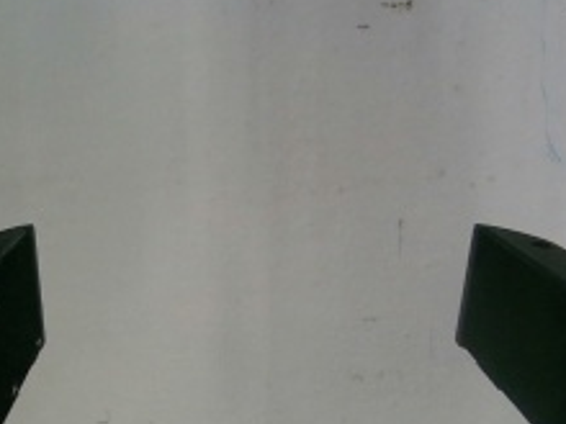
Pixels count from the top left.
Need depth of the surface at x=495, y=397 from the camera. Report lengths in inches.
11
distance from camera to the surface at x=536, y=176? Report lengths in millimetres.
259
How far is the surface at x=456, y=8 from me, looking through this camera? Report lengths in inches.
10
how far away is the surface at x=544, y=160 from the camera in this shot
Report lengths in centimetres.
26
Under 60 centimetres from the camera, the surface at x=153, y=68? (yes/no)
yes
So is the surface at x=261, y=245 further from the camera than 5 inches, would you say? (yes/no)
yes
